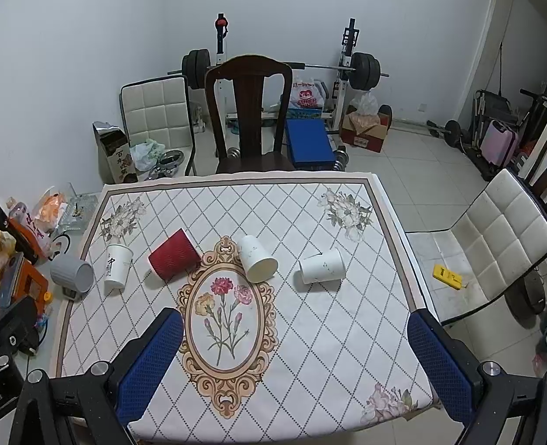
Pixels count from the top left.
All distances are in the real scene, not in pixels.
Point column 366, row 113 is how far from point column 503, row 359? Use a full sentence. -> The actual distance between point column 503, row 359 and point column 366, row 113 is close to 82 inches.
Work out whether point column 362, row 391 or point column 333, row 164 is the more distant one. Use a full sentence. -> As for point column 362, row 391 and point column 333, row 164, the farther away is point column 333, row 164.
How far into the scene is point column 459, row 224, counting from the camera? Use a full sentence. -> From the viewpoint of this photo, point column 459, row 224 is 39 inches away.
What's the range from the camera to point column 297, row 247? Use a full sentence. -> The camera is separated from point column 297, row 247 by 25 inches.
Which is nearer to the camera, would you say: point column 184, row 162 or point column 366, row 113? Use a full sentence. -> In this photo, of point column 184, row 162 and point column 366, row 113, the one closer to the camera is point column 184, row 162.
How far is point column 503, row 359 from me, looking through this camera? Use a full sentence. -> In camera coordinates, point column 503, row 359 has a depth of 38 inches.
